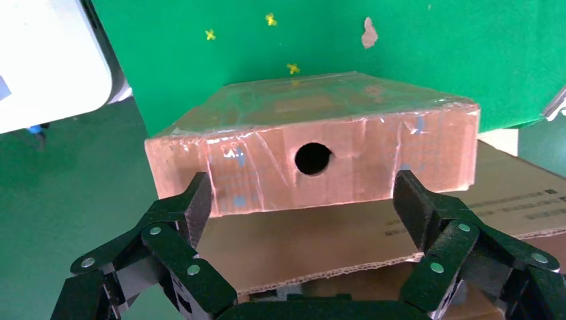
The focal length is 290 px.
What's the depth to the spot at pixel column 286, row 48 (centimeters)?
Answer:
36.0cm
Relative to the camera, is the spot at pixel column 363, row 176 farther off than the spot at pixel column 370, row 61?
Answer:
no
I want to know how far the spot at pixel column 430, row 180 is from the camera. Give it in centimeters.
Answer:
15.5cm
